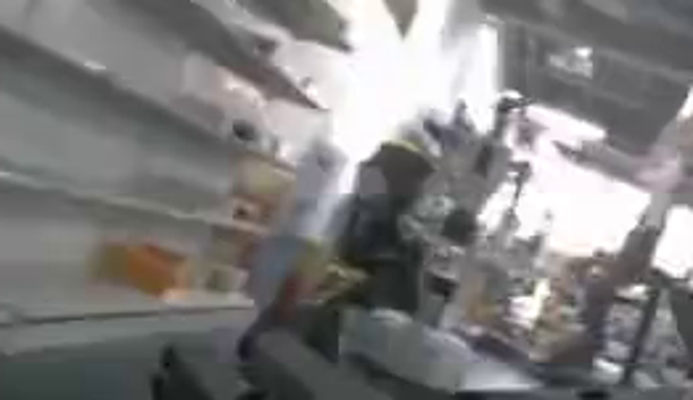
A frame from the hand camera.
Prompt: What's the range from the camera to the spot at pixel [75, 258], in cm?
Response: ~337.1 cm.

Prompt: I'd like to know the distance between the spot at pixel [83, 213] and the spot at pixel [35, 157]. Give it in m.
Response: ~0.421 m.

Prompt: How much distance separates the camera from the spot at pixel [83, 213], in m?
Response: ~3.314 m.

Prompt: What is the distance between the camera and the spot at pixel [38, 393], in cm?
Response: ~229.2 cm.

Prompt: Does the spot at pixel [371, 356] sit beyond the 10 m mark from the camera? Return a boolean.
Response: False

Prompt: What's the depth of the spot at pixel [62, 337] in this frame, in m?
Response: ~2.803 m.

